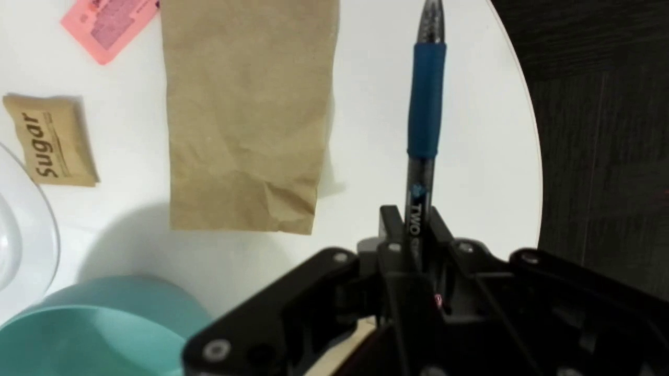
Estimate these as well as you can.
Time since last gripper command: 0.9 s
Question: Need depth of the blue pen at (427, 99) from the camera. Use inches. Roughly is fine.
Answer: That's 5 inches.

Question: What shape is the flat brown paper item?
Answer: It is roughly rectangular.

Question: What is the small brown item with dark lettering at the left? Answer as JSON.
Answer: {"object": "sugar packet"}

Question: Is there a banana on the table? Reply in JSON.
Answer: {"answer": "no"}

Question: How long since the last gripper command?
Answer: It has been 0.9 s since the last gripper command.

